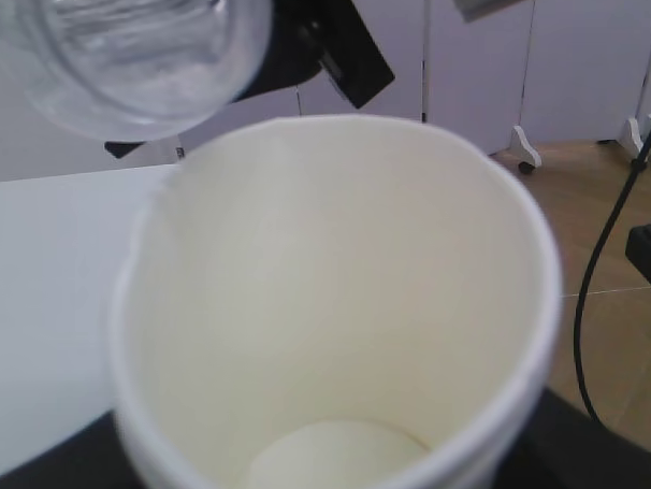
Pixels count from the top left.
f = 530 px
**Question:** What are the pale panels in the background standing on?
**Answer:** The brown floor

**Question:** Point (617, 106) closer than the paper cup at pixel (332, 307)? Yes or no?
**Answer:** No

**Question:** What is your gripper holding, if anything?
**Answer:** A white cup

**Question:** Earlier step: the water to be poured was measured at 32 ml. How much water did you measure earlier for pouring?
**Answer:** The water measured earlier was 32 ml.

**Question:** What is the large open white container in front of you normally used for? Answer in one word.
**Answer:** Drinking

